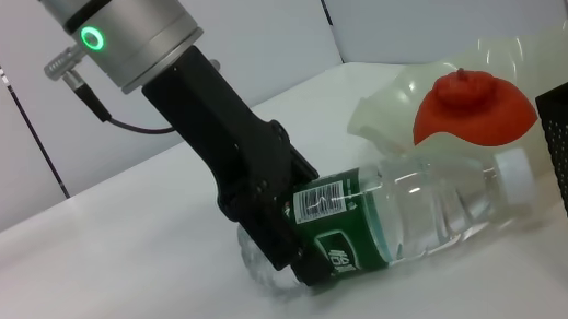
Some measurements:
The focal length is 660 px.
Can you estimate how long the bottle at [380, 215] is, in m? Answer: approximately 0.134 m
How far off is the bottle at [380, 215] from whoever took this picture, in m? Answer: approximately 0.365 m
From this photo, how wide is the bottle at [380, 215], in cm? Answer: approximately 5.8 cm
